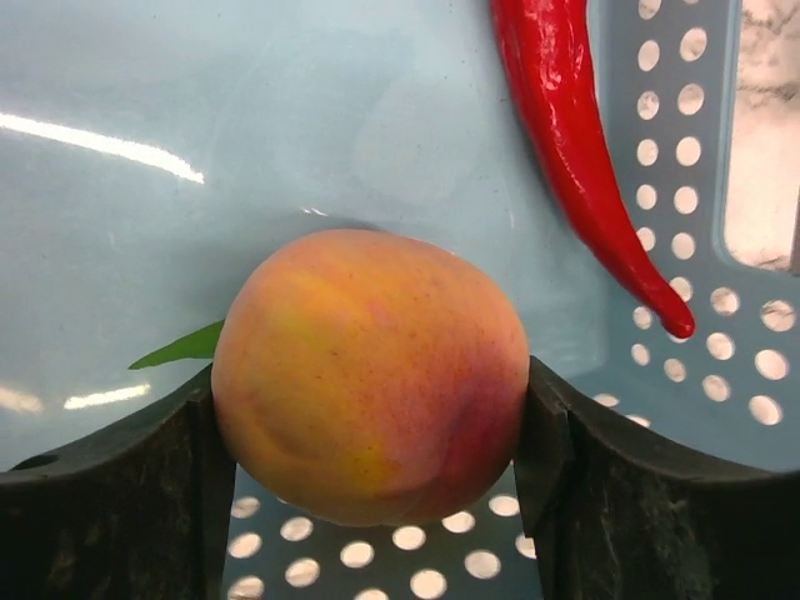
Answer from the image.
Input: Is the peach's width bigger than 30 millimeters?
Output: yes
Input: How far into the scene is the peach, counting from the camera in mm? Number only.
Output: 100
